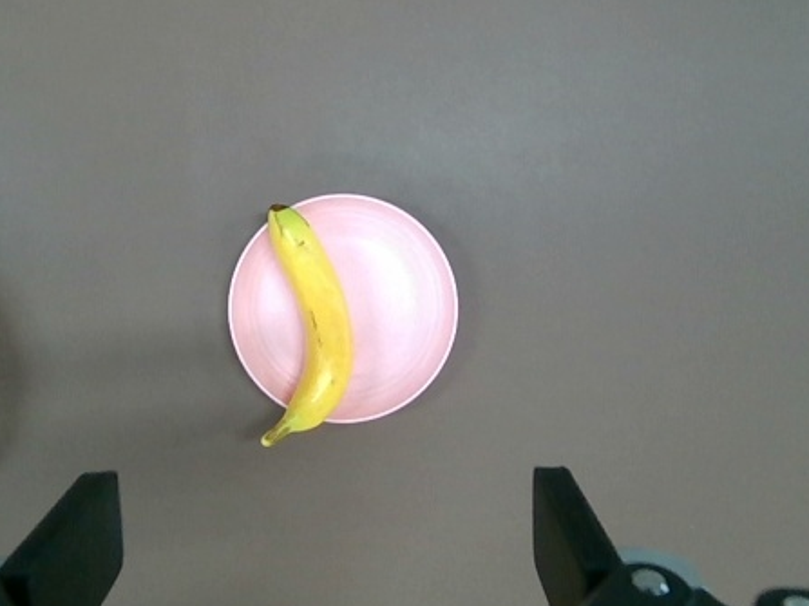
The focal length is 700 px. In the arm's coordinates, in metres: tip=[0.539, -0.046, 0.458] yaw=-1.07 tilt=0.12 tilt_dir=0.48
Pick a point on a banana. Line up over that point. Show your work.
Banana: at (323, 306)
Where the gripper would land: (356, 295)
Error right in the picture: about -0.028 m
Error up in the picture: about -0.007 m
Picture right, in the arm's axes = (cos(yaw), sin(yaw)) = (cos(-1.07), sin(-1.07)) = (0.480, -0.877)
Picture up, in the arm's axes = (-sin(yaw), cos(yaw)) = (0.877, 0.480)
Move = error right * picture right + error up * picture up = -0.028 * (0.480, -0.877) + (-0.007) * (0.877, 0.480) = (-0.020, 0.021) m
New position = tip + move = (0.539, -0.046) + (-0.020, 0.021) = (0.519, -0.025) m
Distance to move = sqrt((-0.020)^2 + 0.021^2) = 0.029 m
Lined up before the move (within 0.02 m)? 0.029 >= 0.02, so no
